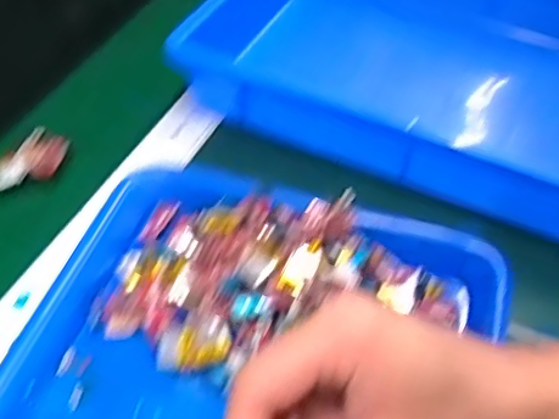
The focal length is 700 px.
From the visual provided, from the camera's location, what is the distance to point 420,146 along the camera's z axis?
0.44 m

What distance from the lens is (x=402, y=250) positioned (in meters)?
0.43

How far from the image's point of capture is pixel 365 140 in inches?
17.97

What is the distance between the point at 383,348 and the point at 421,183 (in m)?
0.24

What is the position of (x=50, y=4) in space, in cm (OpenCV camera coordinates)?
(-47.0, -42.2, 143.6)

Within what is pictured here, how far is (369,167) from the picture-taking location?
0.48m

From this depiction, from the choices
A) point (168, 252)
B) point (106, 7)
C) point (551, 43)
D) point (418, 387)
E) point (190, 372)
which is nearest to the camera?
point (418, 387)

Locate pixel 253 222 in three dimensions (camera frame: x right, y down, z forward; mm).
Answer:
(-16, 8, 432)

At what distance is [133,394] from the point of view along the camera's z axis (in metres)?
0.38

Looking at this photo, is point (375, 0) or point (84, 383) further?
point (375, 0)

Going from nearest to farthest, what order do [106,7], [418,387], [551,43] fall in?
[418,387]
[551,43]
[106,7]

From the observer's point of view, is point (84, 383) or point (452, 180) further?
point (452, 180)

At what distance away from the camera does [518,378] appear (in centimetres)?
25.8

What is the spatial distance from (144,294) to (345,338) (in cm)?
19.6

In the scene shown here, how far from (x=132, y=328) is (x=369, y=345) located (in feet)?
0.65

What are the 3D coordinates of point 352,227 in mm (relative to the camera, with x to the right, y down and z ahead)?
(45, 11, 427)

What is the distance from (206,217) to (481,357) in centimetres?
19.9

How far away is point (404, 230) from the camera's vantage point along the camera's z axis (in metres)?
0.43

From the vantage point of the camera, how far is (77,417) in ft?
1.21

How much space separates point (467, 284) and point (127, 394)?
209 millimetres

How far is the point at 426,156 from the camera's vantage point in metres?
0.44

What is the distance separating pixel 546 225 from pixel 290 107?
0.610 feet

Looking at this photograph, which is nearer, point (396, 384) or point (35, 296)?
point (396, 384)
